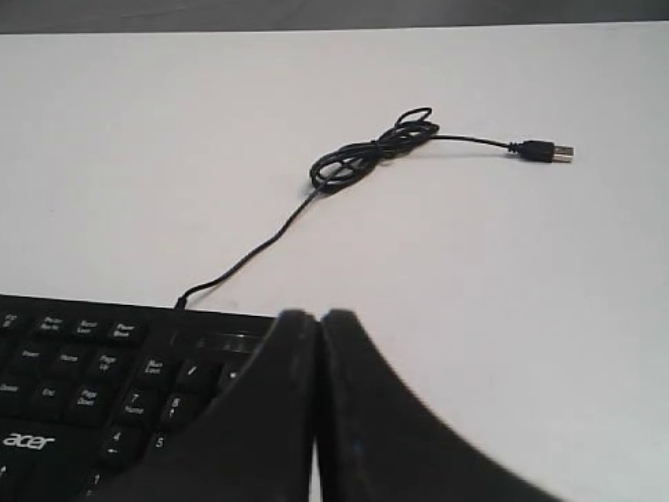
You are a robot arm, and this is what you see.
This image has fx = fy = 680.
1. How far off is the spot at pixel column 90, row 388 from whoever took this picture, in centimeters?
26.5 cm
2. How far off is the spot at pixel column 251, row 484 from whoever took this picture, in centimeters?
6.4 cm
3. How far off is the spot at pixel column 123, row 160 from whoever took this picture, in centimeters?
47.2 cm
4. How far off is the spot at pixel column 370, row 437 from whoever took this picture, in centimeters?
7.6 cm
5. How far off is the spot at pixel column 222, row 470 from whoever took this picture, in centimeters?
6.7 cm
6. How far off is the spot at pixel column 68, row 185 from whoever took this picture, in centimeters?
45.4 cm
